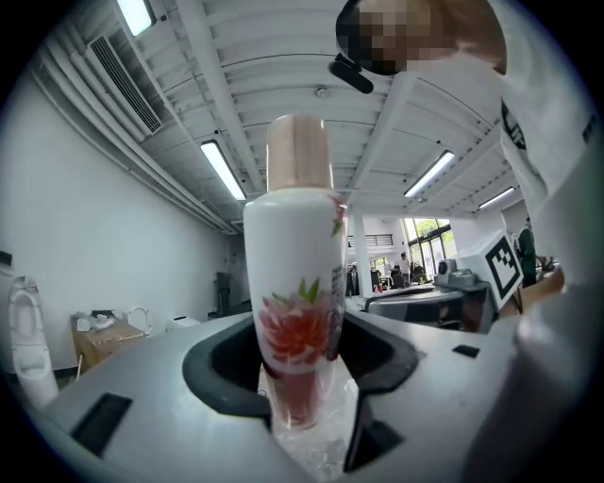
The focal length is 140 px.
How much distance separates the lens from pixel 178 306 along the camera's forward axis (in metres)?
2.10

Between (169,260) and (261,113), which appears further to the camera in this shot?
(169,260)

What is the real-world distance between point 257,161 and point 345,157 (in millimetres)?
1367

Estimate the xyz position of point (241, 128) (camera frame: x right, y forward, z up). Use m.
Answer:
(-0.697, 1.378, 1.359)

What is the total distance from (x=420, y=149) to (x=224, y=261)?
16.911ft

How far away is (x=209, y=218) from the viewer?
284.3 cm

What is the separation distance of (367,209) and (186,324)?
447.1 cm

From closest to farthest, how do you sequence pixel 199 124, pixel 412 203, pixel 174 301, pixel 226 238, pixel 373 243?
pixel 199 124 → pixel 174 301 → pixel 412 203 → pixel 226 238 → pixel 373 243

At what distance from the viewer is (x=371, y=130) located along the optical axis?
1478 mm

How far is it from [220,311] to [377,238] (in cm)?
583.3

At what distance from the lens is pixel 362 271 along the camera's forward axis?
9.823ft

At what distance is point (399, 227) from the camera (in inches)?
207.42

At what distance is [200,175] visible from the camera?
2.06m

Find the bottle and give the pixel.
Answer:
(295, 282)

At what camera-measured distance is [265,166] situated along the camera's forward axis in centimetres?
209.7

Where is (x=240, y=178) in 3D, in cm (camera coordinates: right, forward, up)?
(-104.1, 229.4, 111.7)

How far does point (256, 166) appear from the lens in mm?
2032

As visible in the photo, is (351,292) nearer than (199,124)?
No
